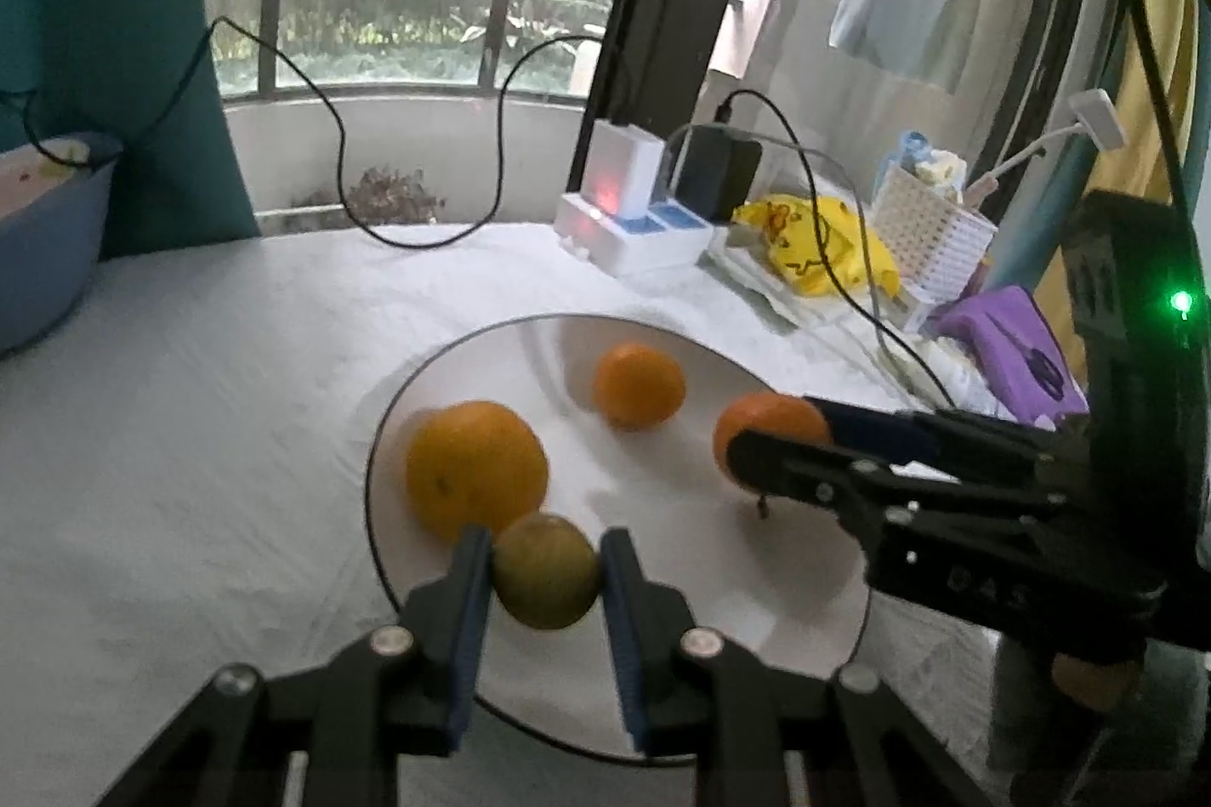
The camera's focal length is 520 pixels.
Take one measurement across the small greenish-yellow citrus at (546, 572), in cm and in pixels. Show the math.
Actual span ≈ 2.7 cm
Edges: (546, 512), (546, 631)
Apparent span = 631 - 512 = 119 px
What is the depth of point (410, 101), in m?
1.438
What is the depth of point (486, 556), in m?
0.109
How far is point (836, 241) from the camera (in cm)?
29.0
